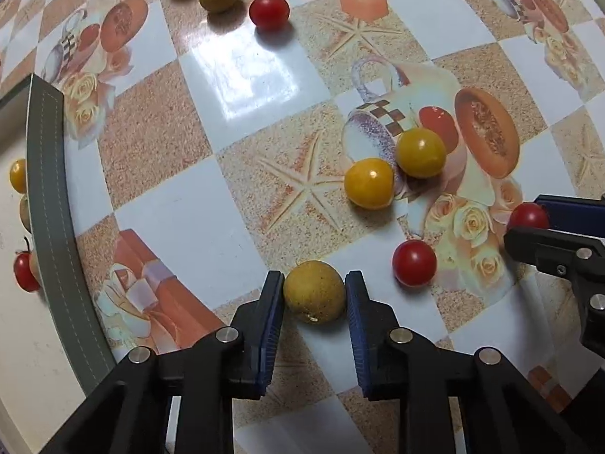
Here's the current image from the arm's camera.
Input: If you rotated the image a full 360 degrees, which side of the dull yellow round fruit at pixel x=313, y=300 would the loose red tomato at pixel x=413, y=262 be on, right or left?
Output: Right.
Input: From the camera's view, is the claim 'the dull yellow round fruit at pixel x=313, y=300 is not left of the loose red tomato at pixel x=413, y=262' mistaken?
Output: Yes.
